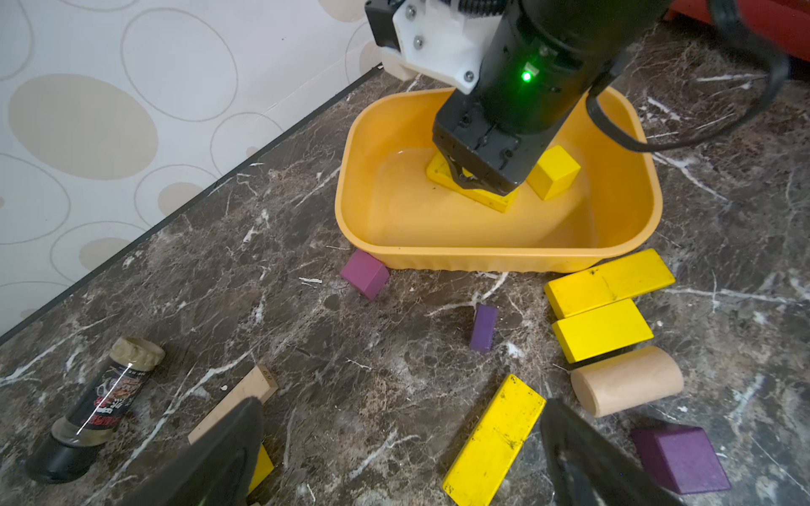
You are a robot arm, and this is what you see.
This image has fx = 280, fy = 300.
Query: Estimate the vertical offset, in the gripper's frame, from the end-effector axis to the yellow bar at pixel [482, 464]. (Unit: cm) Round it.
Result: 13cm down.
Query: How much do the fingers need to go left or right to get in line with the yellow bar at pixel [482, 464], in cm? Round it.
Result: 6cm to the right.
Query: Am I, at my fingertips, closer than 10cm to the magenta cube at pixel [364, 271]? Write 1 for yes and 0 for no.
Result: 0
Query: How far forward along the gripper's axis does the yellow bar at pixel [482, 464] sit relative to the gripper's fingertips, in cm? Round it.
Result: 5cm.
